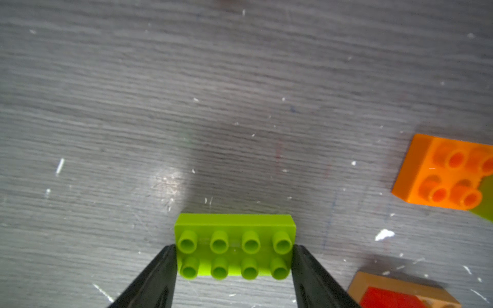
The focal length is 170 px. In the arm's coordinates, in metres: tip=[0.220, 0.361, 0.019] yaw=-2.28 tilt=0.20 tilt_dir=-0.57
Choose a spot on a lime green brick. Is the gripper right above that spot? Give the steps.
Lime green brick: at (234, 239)
Spot straight below the gripper: (240, 253)
Gap right in the picture ≈ -0.003 m
Gap up in the picture ≈ 0.012 m
Picture right, in the arm's axes = (cos(yaw), sin(yaw)) = (cos(-2.28), sin(-2.28)) = (-0.651, -0.759)
Picture up, in the arm's axes = (-sin(yaw), cos(yaw)) = (0.759, -0.651)
Move = gap right * picture right + gap up * picture up = -0.003 * (-0.651, -0.759) + 0.012 * (0.759, -0.651) = (0.011, -0.006) m
Goal = tip + move = (0.220, 0.361) + (0.011, -0.006) = (0.231, 0.355) m
Distance to move = sqrt(0.011^2 + (-0.006)^2) = 0.013 m
Lined up (within 0.02 m)? 0.013 < 0.02, so yes
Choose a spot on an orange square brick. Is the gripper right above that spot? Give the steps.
Orange square brick: at (443, 173)
Spot straight below the gripper: (240, 253)
Gap right in the picture ≈ 0.094 m
Gap up in the picture ≈ 0.045 m
Picture right, in the arm's axes = (cos(yaw), sin(yaw)) = (cos(-2.28), sin(-2.28)) = (-0.651, -0.759)
Picture up, in the arm's axes = (-sin(yaw), cos(yaw)) = (0.759, -0.651)
Move = gap right * picture right + gap up * picture up = 0.094 * (-0.651, -0.759) + 0.045 * (0.759, -0.651) = (-0.027, -0.101) m
Goal = tip + move = (0.220, 0.361) + (-0.027, -0.101) = (0.193, 0.260) m
Distance to move = sqrt((-0.027)^2 + (-0.101)^2) = 0.105 m
Lined up (within 0.02 m)? 0.105 >= 0.02, so no
